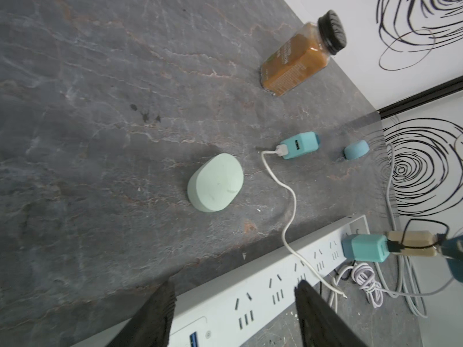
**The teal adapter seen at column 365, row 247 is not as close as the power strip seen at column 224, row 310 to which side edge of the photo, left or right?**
Left.

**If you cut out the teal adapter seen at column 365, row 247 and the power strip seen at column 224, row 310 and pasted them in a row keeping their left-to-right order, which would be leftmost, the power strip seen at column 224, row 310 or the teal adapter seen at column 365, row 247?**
The power strip.

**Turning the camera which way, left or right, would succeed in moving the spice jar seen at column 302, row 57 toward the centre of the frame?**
Right.

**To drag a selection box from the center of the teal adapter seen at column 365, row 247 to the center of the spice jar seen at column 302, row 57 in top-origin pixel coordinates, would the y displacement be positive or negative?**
Negative.

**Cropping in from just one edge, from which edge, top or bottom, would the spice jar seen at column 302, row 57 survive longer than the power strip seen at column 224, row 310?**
Bottom.

